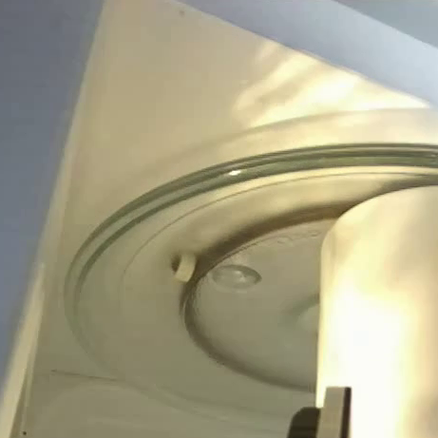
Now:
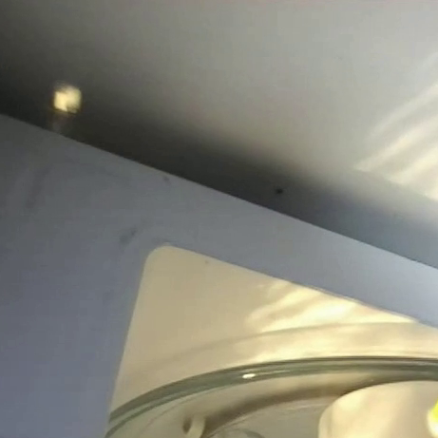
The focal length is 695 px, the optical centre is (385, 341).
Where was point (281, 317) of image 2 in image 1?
[273, 103]
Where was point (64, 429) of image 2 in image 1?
[6, 163]
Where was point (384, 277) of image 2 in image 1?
[391, 55]
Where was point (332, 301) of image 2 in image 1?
[331, 75]
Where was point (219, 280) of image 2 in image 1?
[196, 43]
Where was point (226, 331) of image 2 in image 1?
[209, 127]
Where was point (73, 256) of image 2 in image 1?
out of view
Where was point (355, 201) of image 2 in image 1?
out of view
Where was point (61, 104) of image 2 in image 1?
out of view
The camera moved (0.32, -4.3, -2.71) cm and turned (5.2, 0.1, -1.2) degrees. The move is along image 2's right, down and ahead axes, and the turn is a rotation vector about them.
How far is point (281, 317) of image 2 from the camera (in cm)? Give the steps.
In image 1: (273, 103)
Lens distortion: small
Corrected for the turn = (273, 103) rotated by (-5.2, -0.1, 1.2) degrees = (279, 169)
Shift in y = 169 - 317 = -148 px
Pixels from centre = 169 - 341 = -172 px
Depth = (focal length · move down - pixels from centre · move ahead) / shift = (695 · (-4.3) - (-172) · (-2.71)) / (-148) = (-2988.5 - 466.12) / (-148) = -3454.62 / (-148) = 23.3 cm
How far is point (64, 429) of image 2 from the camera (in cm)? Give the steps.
In image 1: (6, 163)
Lens distortion: small
Corrected for the turn = (6, 163) rotated by (-5.2, -0.1, 1.2) degrees = (15, 221)
Shift in y = 221 - 429 = -208 px
Pixels from centre = 221 - 341 = -120 px
Depth = (focal length · move down - pixels from centre · move ahead) / shift = (695 · (-4.3) - (-120) · (-2.71)) / (-208) = (-2988.5 - 325.2) / (-208) = -3313.7 / (-208) = 15.9 cm
